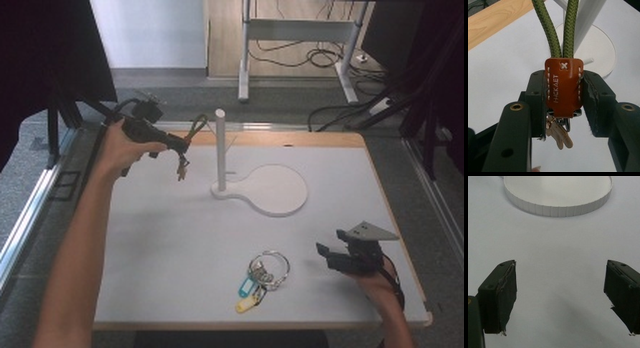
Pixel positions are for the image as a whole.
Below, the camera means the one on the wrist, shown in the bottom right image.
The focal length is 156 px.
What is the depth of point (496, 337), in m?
0.121
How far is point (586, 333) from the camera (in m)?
0.124
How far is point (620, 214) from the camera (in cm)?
21.2
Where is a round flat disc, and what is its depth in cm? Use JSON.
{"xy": [558, 194], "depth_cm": 21.8}
